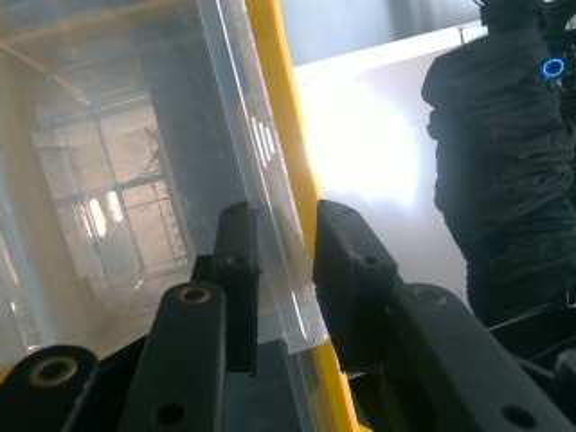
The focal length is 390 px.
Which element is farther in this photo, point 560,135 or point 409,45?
point 409,45

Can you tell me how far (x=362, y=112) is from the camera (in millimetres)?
1776

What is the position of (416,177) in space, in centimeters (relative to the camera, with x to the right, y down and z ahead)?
(58.1, -17.7, 184.4)

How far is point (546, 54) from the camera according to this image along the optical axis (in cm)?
142.6

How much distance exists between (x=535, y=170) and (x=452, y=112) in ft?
1.130

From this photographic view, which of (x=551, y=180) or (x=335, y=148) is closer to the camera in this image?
(x=551, y=180)

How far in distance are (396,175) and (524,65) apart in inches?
24.48

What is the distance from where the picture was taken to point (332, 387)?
5.93 inches

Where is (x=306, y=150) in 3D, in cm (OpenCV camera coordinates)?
(0.6, -2.1, 12.8)

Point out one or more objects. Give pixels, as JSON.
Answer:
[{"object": "clear drawer", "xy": [143, 180]}]

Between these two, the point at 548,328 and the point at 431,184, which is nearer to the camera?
the point at 548,328

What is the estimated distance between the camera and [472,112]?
1.456 m

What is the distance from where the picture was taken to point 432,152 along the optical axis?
71.79 inches

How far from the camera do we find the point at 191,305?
0.068m

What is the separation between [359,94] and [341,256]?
1793 millimetres

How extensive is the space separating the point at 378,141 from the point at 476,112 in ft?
1.447

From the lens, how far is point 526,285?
1563mm

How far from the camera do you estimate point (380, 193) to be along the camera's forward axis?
72.75 inches
